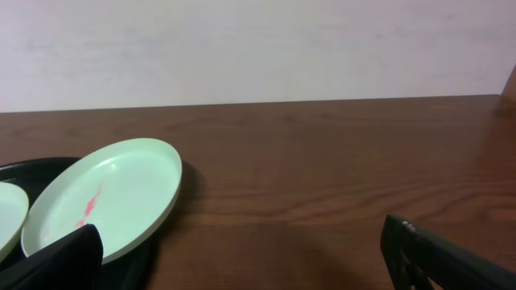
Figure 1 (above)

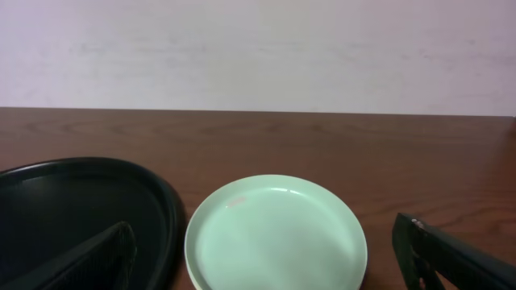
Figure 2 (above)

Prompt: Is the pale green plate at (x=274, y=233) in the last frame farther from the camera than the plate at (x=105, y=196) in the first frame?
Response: No.

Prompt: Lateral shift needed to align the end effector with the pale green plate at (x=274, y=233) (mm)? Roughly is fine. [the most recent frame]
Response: Right: 20mm.

